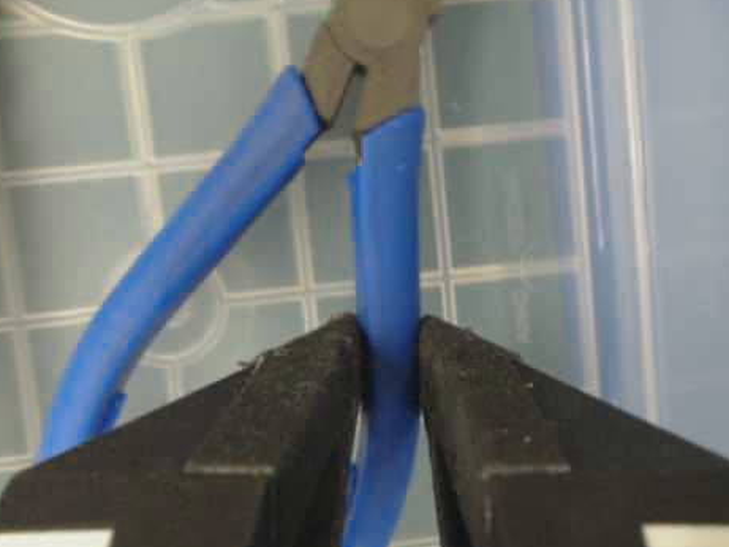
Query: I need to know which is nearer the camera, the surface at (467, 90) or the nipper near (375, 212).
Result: the nipper near (375, 212)
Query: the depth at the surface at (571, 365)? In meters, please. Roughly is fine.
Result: 0.20 meters
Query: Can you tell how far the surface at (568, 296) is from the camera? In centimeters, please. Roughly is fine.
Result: 20 centimeters
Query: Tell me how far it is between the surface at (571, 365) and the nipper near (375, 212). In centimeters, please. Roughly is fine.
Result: 8 centimeters
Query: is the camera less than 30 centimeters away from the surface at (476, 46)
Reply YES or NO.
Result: YES
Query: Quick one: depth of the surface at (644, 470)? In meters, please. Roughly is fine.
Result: 0.09 meters
